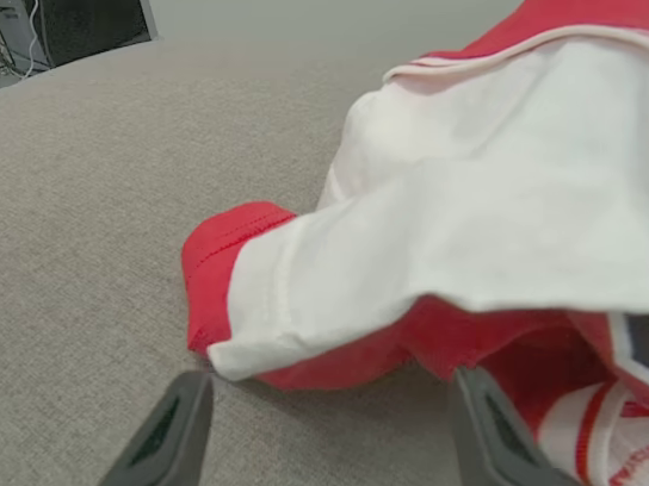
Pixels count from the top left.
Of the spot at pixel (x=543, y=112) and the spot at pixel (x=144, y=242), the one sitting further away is the spot at pixel (x=144, y=242).
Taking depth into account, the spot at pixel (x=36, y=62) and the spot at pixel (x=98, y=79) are 1266 mm apart.
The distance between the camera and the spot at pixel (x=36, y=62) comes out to 1564 mm.
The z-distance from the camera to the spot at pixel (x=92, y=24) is 1663 mm.
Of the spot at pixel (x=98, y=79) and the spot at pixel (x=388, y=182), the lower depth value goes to the spot at pixel (x=388, y=182).
